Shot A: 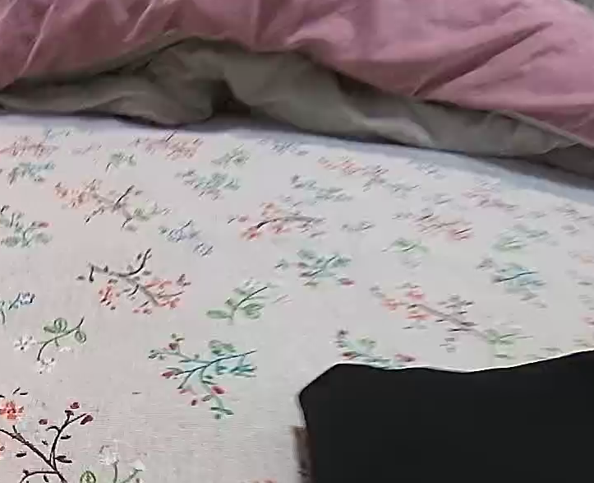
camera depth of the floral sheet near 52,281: 270 millimetres
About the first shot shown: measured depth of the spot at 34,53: 462 millimetres
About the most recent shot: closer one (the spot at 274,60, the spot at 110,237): the spot at 110,237
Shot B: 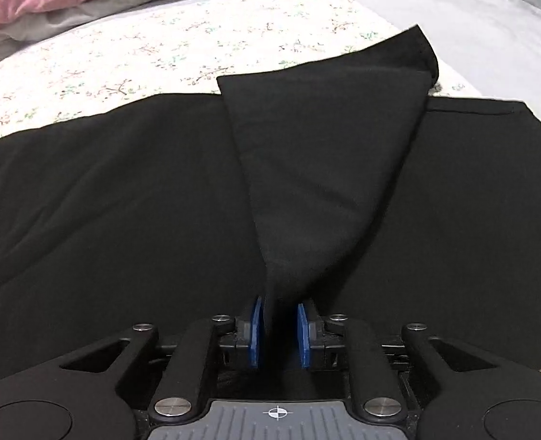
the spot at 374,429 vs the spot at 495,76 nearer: the spot at 374,429
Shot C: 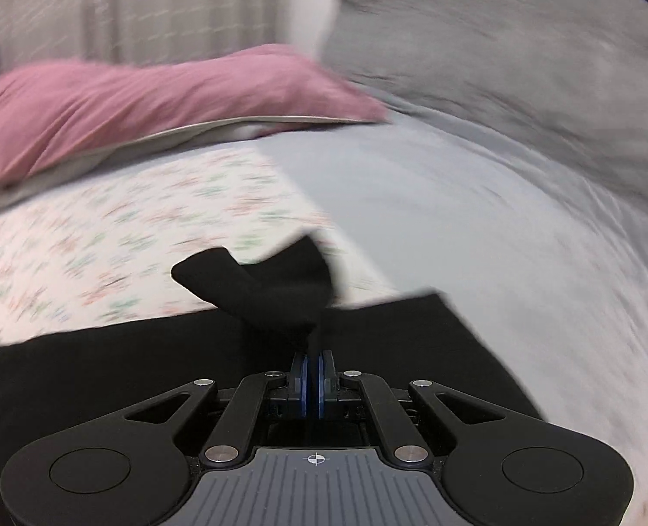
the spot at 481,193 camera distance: 486 millimetres
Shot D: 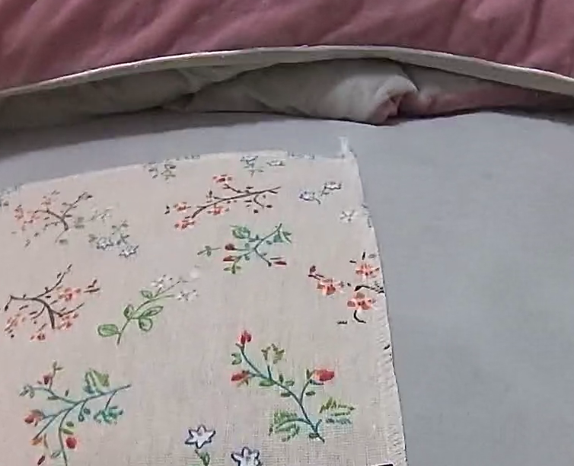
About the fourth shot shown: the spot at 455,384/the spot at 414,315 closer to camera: the spot at 455,384
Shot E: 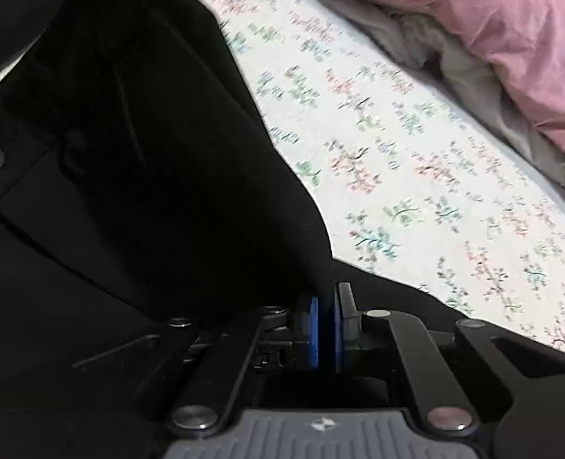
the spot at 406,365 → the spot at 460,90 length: 507 millimetres
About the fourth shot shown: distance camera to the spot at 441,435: 132 millimetres
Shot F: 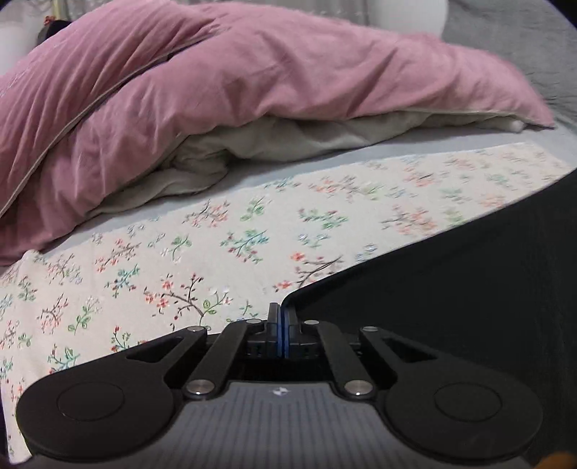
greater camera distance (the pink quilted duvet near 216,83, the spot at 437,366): the pink quilted duvet near 216,83
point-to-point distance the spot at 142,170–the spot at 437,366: 345 millimetres
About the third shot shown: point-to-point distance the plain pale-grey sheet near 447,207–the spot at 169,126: 548 millimetres
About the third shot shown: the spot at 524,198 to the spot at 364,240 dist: 357 millimetres
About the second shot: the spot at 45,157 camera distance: 246 millimetres
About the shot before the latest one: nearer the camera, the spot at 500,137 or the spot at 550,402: the spot at 550,402
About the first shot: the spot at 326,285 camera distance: 303 millimetres
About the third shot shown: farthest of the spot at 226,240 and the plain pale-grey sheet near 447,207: the plain pale-grey sheet near 447,207
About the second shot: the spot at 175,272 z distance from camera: 161 millimetres
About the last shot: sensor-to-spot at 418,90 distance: 322 millimetres
